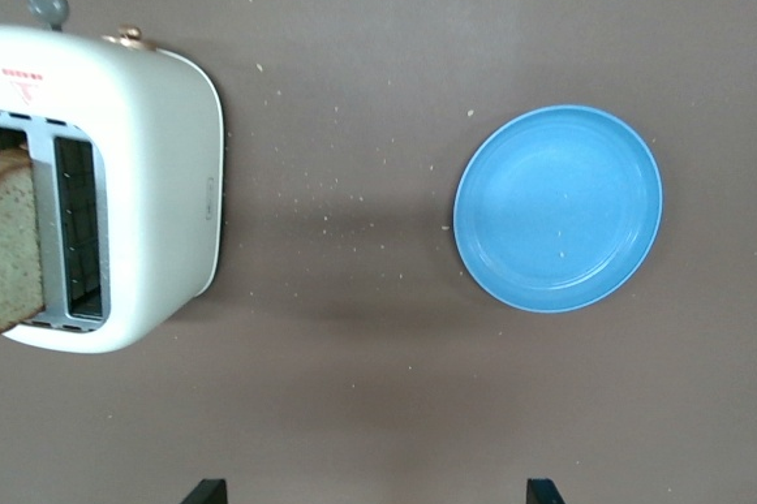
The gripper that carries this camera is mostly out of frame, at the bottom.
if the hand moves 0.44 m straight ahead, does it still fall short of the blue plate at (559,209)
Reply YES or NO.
NO.

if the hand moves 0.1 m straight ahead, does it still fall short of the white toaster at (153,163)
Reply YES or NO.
YES.

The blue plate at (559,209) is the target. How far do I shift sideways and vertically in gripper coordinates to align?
15.6 cm right, 12.1 cm up.

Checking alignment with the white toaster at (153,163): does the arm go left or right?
Left.

